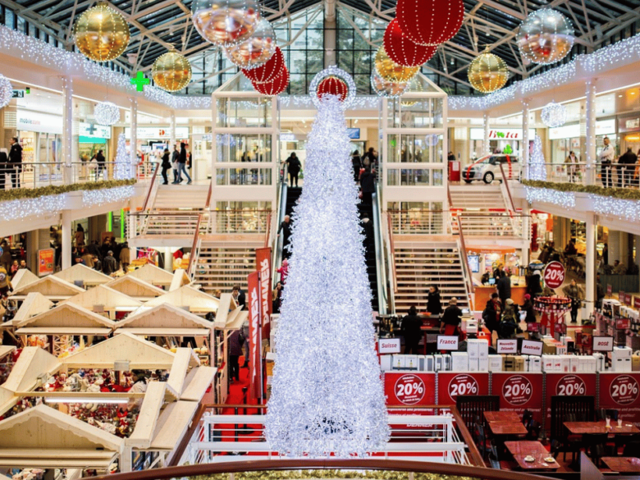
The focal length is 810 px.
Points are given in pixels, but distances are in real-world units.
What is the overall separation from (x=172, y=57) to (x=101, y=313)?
4.86m

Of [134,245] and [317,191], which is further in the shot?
[134,245]

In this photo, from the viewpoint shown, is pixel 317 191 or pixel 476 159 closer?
pixel 317 191

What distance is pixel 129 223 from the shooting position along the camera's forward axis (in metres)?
22.4

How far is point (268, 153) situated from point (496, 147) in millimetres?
18806

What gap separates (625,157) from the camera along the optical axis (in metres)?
17.7

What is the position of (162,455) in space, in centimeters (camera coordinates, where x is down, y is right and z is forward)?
(193, -141, 723)

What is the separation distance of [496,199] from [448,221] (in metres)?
4.47

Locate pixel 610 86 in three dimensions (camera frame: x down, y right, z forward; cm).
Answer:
(-354, 670, 1868)

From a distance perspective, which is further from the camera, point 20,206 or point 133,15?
point 133,15

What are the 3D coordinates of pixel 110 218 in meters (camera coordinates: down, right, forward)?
(-0.88, -8.60, 33.24)

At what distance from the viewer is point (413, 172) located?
73.7ft

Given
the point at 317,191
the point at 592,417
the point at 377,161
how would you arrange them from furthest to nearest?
the point at 377,161, the point at 592,417, the point at 317,191

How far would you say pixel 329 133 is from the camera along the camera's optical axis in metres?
8.15

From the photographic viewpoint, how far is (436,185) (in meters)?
22.5

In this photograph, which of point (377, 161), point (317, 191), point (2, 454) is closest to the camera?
point (2, 454)

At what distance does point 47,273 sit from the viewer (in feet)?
69.8

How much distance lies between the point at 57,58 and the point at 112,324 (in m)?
9.62

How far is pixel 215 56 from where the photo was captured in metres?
33.1

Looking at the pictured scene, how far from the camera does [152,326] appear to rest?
36.3 feet

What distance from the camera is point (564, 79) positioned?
20.3 metres

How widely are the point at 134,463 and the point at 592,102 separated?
15.4 m

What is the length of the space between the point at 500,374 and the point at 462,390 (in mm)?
578
